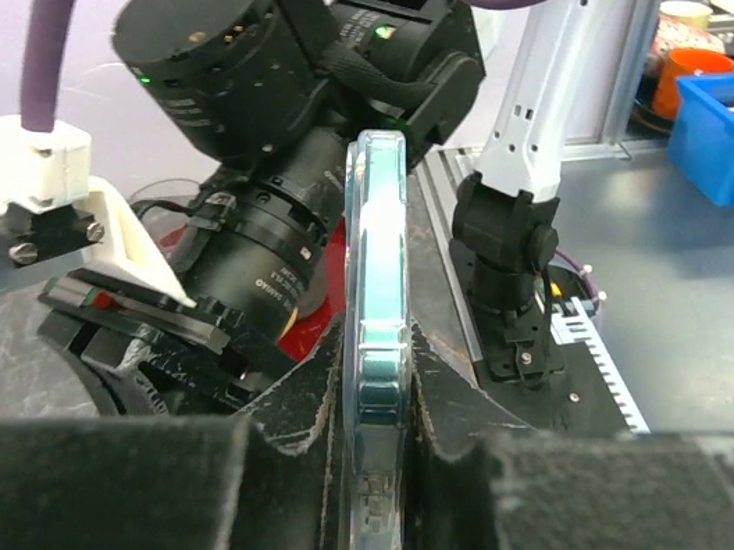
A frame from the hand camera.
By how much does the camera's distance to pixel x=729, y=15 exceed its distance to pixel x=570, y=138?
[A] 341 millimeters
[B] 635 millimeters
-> A
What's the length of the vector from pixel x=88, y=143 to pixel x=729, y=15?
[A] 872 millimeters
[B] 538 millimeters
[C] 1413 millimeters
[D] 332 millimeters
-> C
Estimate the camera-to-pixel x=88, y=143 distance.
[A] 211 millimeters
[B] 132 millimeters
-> B
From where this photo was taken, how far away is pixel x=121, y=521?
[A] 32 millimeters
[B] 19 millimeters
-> A
